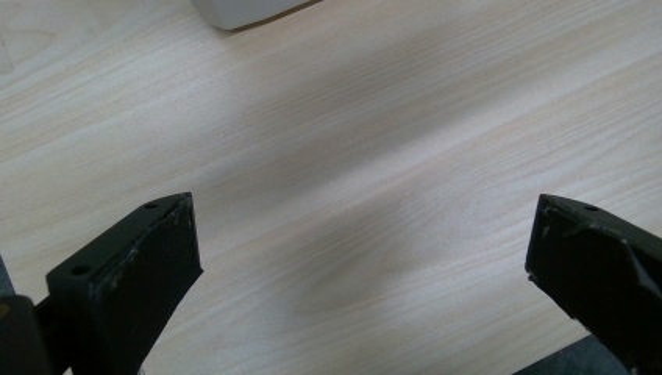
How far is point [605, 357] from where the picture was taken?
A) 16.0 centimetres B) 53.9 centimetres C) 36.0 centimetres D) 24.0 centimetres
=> A
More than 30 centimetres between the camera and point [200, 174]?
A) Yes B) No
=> B
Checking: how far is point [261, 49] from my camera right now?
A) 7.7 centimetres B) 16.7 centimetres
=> B
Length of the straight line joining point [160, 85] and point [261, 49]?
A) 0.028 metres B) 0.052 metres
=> B
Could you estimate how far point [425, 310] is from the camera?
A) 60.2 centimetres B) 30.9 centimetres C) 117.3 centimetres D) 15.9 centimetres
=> D
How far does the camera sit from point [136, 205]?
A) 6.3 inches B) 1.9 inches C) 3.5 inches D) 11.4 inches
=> A
